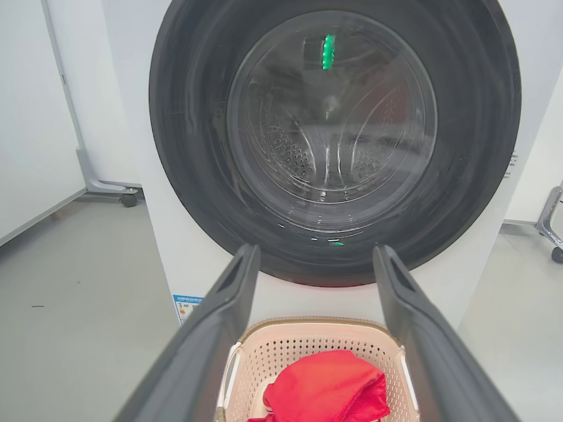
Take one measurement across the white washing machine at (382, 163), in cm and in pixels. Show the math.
Actual span ~ 55.1 cm
Edge pixels: (138, 163), (522, 163)
Apparent span = 522 - 138 = 384 px
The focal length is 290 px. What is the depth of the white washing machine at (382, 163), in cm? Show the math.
Distance = focal length * actual span / apparent span = 290 * 55.1 / 384 = 41.6 cm
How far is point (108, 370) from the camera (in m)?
0.537
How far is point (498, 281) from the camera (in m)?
0.871
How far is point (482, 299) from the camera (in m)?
0.797
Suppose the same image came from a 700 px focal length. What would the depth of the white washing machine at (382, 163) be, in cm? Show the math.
Distance = focal length * actual span / apparent span = 700 * 55.1 / 384 = 100.4 cm
